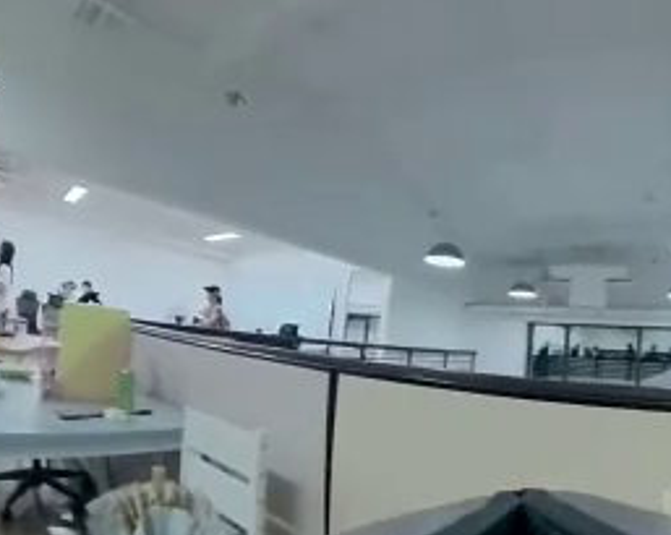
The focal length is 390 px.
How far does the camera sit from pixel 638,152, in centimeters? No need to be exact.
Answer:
Depth: 339 cm.
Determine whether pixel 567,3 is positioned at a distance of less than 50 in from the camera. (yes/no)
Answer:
No
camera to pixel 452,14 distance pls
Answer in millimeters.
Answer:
About 2692 mm.
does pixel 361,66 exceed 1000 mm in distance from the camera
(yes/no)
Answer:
Yes
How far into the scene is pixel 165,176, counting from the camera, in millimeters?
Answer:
The depth is 4217 mm.
